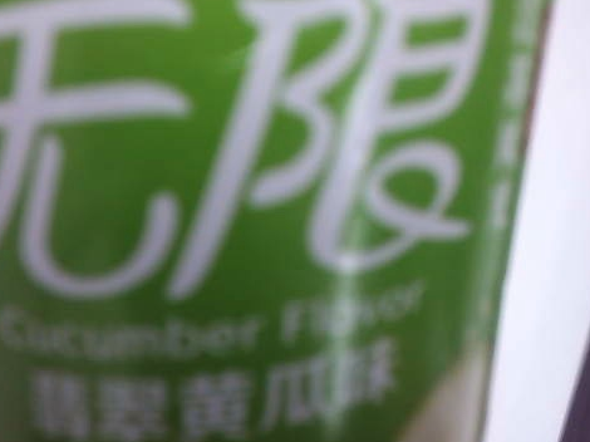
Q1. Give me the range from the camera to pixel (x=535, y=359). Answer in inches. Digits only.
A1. 10.9

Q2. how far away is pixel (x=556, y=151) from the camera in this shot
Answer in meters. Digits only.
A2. 0.254

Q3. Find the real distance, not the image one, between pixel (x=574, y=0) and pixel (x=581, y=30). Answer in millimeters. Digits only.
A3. 13

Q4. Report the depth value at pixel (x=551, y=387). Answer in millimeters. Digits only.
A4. 280

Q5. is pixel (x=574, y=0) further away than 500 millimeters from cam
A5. no

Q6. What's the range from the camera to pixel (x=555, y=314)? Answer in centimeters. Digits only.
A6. 27.1

